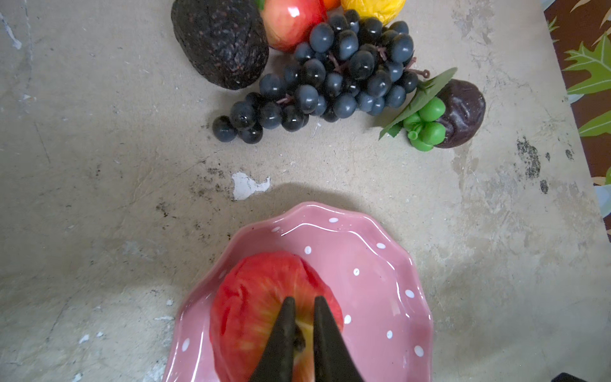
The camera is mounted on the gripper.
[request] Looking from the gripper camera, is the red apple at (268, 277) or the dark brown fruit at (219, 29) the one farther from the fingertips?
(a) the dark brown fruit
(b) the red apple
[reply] (a) the dark brown fruit
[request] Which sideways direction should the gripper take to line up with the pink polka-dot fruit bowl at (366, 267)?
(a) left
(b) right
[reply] (b) right
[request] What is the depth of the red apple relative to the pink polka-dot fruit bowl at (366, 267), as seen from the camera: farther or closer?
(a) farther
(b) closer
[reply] (b) closer
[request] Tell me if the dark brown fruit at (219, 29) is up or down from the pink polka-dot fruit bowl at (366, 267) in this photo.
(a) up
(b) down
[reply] (a) up
